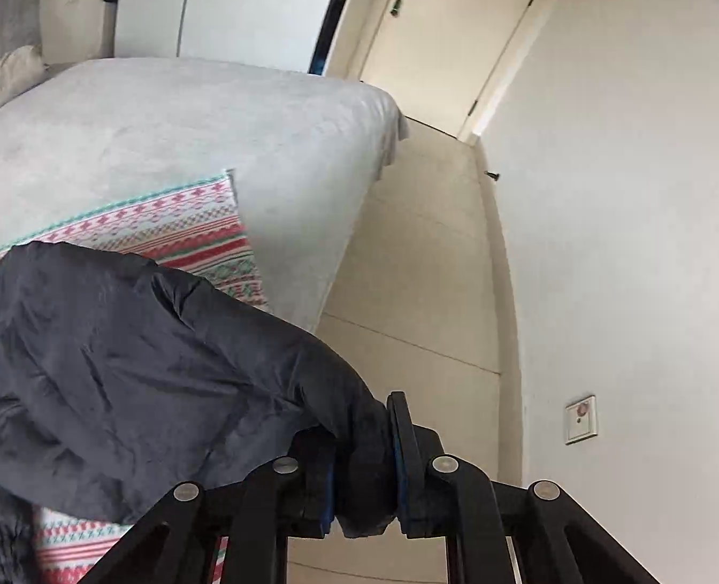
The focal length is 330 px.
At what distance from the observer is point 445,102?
77.78 inches

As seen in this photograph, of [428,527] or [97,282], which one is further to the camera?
[97,282]

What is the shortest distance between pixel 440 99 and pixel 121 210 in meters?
2.203

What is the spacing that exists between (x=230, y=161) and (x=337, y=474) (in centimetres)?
51.0

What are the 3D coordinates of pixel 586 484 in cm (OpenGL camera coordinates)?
(43.5, -36.2, -43.8)

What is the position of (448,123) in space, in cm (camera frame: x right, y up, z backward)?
(62.5, 121.9, -208.6)

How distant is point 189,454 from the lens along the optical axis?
5.57 inches

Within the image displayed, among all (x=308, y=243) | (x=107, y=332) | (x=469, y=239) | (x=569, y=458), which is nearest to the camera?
(x=107, y=332)

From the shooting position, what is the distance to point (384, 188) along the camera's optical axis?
1.335 meters

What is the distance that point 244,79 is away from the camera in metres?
0.698

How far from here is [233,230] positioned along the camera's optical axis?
0.372m

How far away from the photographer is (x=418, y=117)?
6.873 feet

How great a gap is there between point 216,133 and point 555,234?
0.943m

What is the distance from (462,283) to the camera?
1097 millimetres

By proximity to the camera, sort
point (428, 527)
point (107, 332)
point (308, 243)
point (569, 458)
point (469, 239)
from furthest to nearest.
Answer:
1. point (469, 239)
2. point (569, 458)
3. point (308, 243)
4. point (107, 332)
5. point (428, 527)

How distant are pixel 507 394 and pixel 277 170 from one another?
0.798 meters

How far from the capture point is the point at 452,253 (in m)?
1.187

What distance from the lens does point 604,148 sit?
2.305 feet

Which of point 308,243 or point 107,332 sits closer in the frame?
point 107,332

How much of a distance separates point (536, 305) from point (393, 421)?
0.928 m

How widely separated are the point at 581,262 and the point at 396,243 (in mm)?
615

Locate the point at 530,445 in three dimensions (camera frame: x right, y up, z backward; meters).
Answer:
(0.413, -0.365, -0.652)

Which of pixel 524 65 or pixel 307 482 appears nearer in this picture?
pixel 307 482
